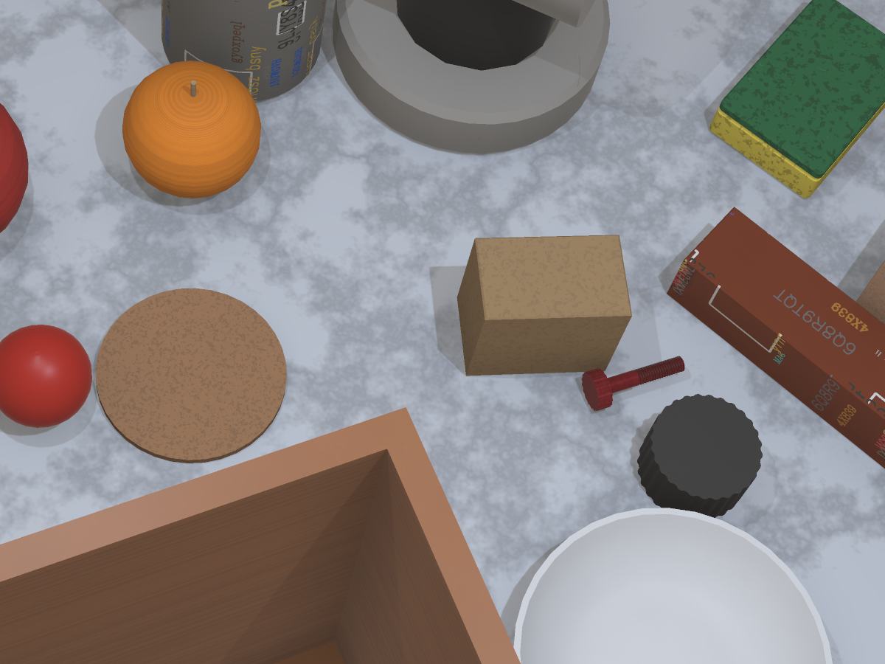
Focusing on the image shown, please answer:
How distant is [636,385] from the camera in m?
0.916

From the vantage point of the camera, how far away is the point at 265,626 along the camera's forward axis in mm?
783

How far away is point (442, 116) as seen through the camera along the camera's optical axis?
37.13 inches

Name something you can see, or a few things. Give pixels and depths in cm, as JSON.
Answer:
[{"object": "cap", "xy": [700, 456], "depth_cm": 88.3}, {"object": "coaster", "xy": [191, 375], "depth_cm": 89.4}]

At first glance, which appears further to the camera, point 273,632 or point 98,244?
point 98,244

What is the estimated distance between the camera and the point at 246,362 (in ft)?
2.954

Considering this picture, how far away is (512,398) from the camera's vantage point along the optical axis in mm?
915

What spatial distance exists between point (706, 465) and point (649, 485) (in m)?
0.031

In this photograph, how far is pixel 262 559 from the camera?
70.6 cm

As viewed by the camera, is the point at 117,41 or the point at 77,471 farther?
the point at 117,41

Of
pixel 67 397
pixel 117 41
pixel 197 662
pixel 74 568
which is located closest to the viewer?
pixel 74 568

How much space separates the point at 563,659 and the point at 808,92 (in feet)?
1.074

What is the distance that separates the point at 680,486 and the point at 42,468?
289mm

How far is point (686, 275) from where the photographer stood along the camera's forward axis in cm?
92.8

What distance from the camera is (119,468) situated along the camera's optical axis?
0.873 metres

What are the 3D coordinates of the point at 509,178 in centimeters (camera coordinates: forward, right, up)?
(97.0, 3.4, 7.8)

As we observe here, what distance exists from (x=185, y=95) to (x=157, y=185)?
0.047 metres

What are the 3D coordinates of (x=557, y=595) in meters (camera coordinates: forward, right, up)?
(0.858, 0.052, -0.118)
